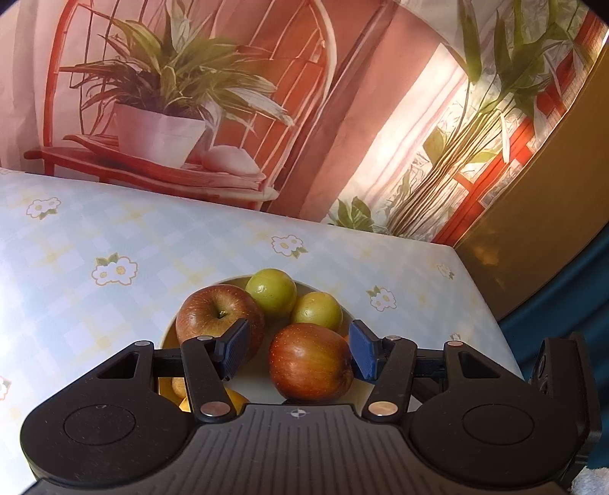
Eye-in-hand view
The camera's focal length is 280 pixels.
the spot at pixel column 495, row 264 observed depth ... 64.2 centimeters
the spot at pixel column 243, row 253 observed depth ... 30.8 centimeters
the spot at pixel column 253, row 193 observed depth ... 45.6 centimeters
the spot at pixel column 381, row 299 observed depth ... 34.9 centimeters
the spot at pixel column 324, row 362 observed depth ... 17.4 centimeters
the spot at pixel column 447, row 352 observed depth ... 8.6 centimeters
